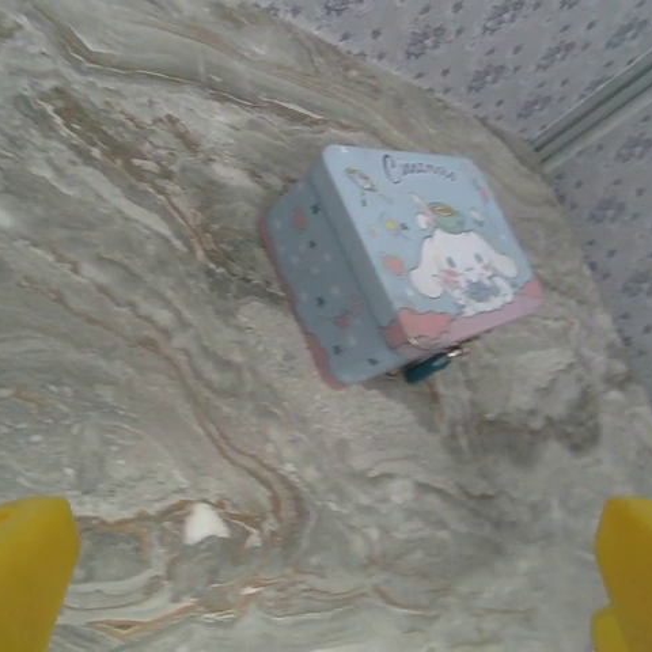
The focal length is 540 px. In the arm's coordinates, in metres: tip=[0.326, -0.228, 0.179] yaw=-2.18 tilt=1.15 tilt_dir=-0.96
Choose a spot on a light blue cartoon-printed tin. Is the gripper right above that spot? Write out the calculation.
Light blue cartoon-printed tin: pixel (400, 261)
Going straight down, the gripper lands at: (73, 606)
Offset right in the image ≈ 0.109 m
Offset up in the image ≈ 0.172 m
Image right, in the arm's axes = (cos(yaw), sin(yaw)) = (cos(-2.18), sin(-2.18)) = (-0.572, -0.820)
Image up, in the arm's axes = (-sin(yaw), cos(yaw)) = (0.820, -0.572)
Move = offset right × image right + offset up × image up = 0.109 × (-0.572, -0.820) + 0.172 × (0.820, -0.572) = (0.079, -0.188) m
Target = tip + move = (0.326, -0.228) + (0.079, -0.188) = (0.405, -0.416) m
Length of the move = √(0.079² + (-0.188)²) = 0.204 m
Lined up (within 0.02 m)? 0.204 ≥ 0.02, so no
